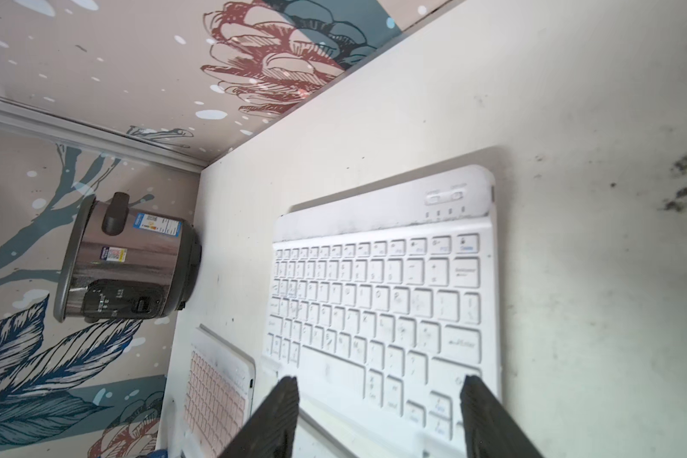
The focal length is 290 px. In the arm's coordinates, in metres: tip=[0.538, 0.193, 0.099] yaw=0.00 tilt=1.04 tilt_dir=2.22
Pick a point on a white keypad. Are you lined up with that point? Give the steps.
White keypad: at (370, 292)
Going straight down, the gripper lands at: (480, 369)
Offset right in the image ≈ -0.076 m
Offset up in the image ≈ 0.037 m
Image right, in the arm's axes = (cos(yaw), sin(yaw)) = (cos(0.00), sin(0.00)) = (1.000, 0.000)
Image up, in the arm's axes = (-sin(yaw), cos(yaw)) = (0.000, 1.000)
Move = offset right * image right + offset up * image up = -0.076 * (1.000, 0.000) + 0.037 * (0.000, 1.000) = (-0.076, 0.037) m
Target = tip + move = (0.538, 0.193) + (-0.076, 0.037) = (0.462, 0.230) m
Length of the move = sqrt((-0.076)^2 + 0.037^2) = 0.085 m
Lined up (within 0.02 m)? 0.085 >= 0.02, so no
